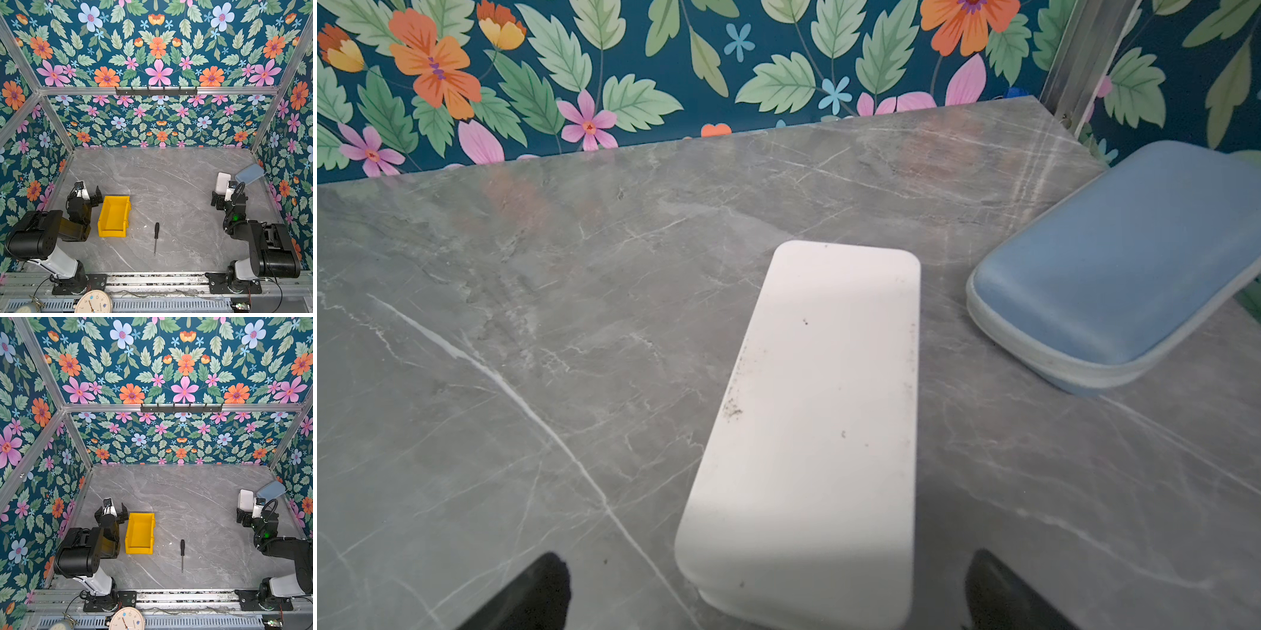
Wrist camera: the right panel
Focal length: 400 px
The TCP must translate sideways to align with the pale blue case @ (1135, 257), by 7 in right.
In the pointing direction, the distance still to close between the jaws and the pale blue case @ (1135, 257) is 5 in.
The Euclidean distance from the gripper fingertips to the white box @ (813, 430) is 2 in.
